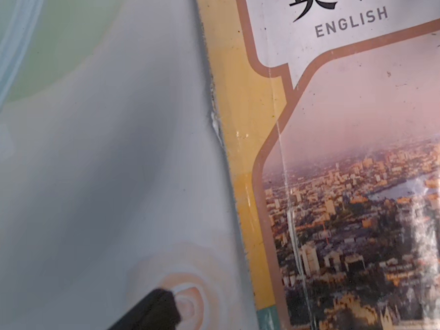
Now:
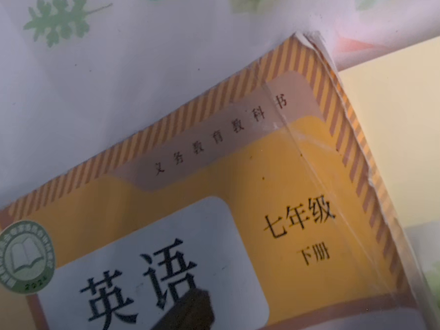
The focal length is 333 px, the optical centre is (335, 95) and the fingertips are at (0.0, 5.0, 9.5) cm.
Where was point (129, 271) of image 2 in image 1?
out of view
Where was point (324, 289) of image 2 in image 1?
out of view
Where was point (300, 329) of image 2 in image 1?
out of view
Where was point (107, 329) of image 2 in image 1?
[306, 12]
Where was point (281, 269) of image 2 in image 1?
out of view
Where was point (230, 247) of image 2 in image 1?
out of view
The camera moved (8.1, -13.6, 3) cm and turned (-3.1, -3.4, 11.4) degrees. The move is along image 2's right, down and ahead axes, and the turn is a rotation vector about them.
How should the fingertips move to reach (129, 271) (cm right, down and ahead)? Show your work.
Same point in image 1: out of view, so can't triangulate
Depth ≈ 13.7 cm
Right of the camera ≈ -8.5 cm
Down from the camera ≈ 6.7 cm
Offset = (right, down, depth) − fingertips = (-8.5, 6.7, 13.7) − (0.0, 5.0, 9.5) = (-8.5, 1.7, 4.2) cm
Is that point where the fingertips would close? no
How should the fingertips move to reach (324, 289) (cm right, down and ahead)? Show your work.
Same point in image 1: out of view, so can't triangulate
Depth ≈ 12.1 cm
Right of the camera ≈ -0.4 cm
Down from the camera ≈ 6.6 cm
Offset = (right, down, depth) − fingertips = (-0.4, 6.6, 12.1) − (0.0, 5.0, 9.5) = (-0.4, 1.6, 2.6) cm
Is that point where the fingertips would close? no
